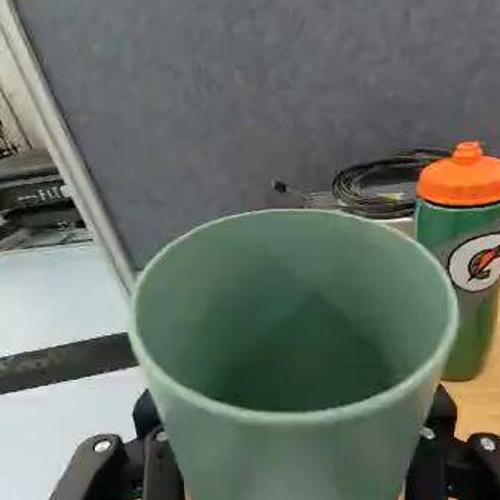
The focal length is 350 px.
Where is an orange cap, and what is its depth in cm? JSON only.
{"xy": [471, 177], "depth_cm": 24.9}
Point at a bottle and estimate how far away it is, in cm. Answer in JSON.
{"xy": [465, 217], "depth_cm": 25.3}
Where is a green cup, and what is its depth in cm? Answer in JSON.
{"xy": [293, 331], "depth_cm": 13.0}
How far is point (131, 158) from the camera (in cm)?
64.0
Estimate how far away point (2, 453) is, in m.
1.169
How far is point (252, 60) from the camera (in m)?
0.535
